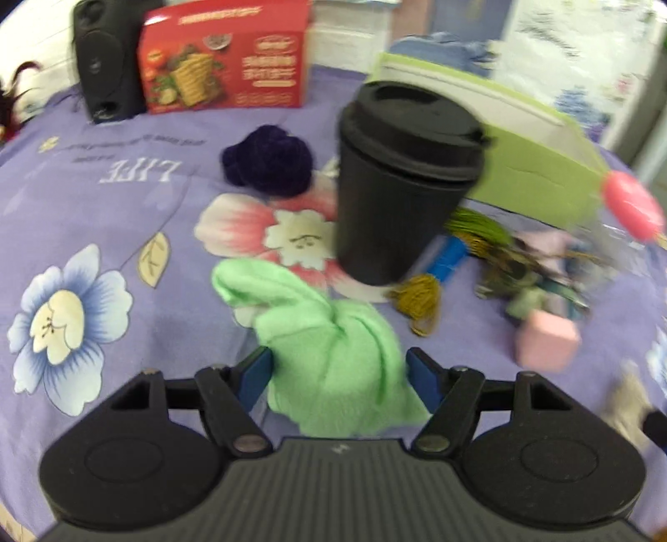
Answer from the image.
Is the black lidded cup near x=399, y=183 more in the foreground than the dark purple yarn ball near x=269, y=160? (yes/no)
yes
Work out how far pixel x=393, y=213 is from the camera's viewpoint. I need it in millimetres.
156 mm
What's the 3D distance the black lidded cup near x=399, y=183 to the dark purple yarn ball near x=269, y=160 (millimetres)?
130 mm
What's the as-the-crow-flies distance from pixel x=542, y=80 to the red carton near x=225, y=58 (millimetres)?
493 mm
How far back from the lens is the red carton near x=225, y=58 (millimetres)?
291 mm
